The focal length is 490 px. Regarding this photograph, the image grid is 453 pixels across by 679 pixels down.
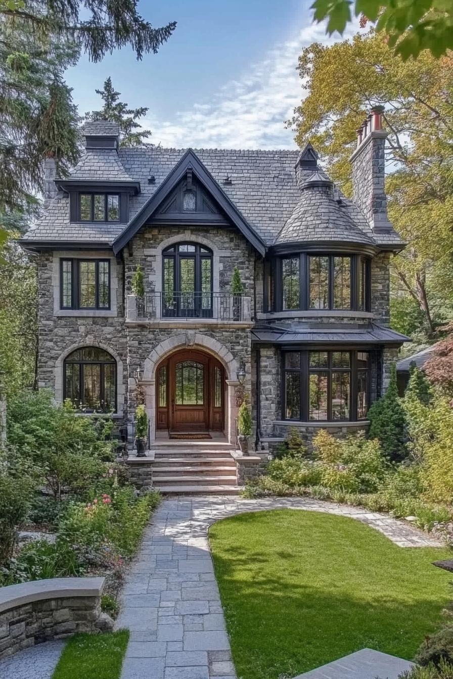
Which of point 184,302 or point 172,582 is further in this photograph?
point 184,302

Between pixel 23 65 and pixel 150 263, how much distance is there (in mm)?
6793

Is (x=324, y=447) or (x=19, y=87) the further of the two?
(x=19, y=87)

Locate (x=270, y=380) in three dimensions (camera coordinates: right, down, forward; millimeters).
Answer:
(1391, 1295, 15289)

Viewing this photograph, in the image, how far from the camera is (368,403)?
15.5 m

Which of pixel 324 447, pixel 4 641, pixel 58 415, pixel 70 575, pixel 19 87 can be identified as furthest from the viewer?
pixel 19 87

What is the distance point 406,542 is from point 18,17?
44.2ft

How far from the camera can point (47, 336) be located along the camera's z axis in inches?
599

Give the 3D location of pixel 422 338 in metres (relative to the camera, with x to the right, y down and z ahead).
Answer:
(10.39, -0.07, 25.78)

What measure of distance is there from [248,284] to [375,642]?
10768 millimetres

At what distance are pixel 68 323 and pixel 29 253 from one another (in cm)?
812

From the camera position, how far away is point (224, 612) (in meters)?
6.35

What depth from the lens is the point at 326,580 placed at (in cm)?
733

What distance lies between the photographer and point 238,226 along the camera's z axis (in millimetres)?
14398

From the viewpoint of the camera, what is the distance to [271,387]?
1527cm

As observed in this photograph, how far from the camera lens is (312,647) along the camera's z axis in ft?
17.9

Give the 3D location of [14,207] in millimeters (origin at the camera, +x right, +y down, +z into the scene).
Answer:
(-8696, -5421, 19938)

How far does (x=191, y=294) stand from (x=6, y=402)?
6566 millimetres

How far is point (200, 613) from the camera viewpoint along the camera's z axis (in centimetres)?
635

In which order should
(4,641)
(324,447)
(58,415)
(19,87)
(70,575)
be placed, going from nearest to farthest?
(4,641) → (70,575) → (58,415) → (324,447) → (19,87)

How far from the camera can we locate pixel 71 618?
18.5 feet

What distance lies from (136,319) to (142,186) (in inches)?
215
